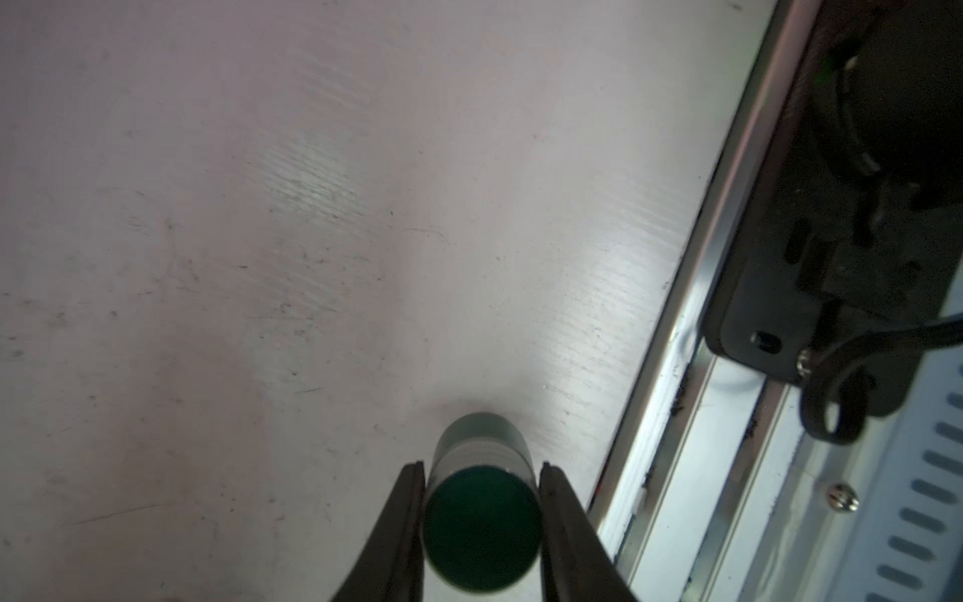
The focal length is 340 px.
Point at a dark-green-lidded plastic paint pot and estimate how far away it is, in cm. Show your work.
Position in the image: (499, 538)
Edges: (425, 505), (537, 499)
Apparent span = √((537 - 425)² + (505 - 499)²) = 112 px
True span ≈ 2.6 cm
Distance = focal length × true span / apparent span = 340 × 2.6 / 112 = 7.9 cm
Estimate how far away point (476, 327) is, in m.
0.132
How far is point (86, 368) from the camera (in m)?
0.139
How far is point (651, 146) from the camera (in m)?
0.129
